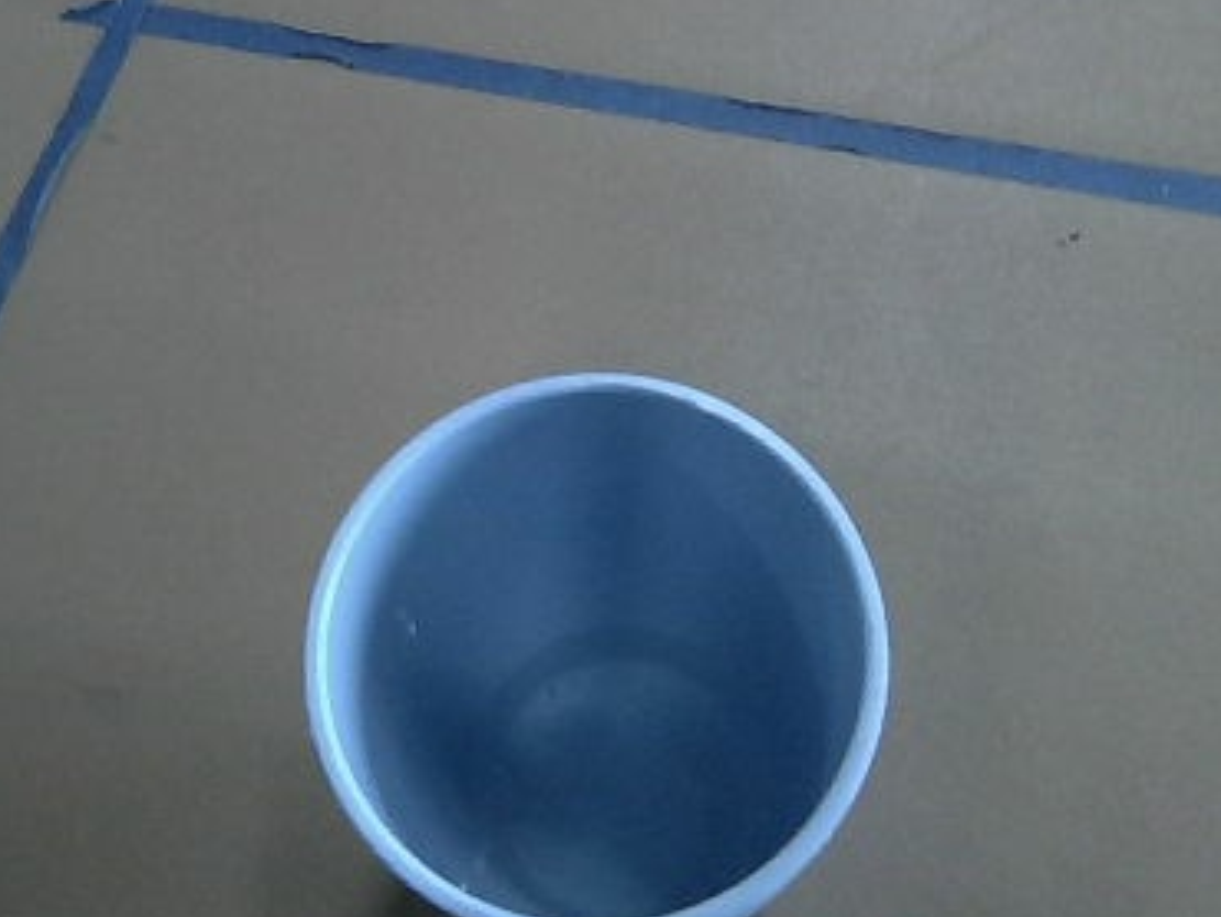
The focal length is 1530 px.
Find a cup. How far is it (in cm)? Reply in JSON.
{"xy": [602, 661], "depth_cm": 29.8}
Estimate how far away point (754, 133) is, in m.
0.357
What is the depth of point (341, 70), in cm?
38.2
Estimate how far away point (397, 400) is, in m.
0.339
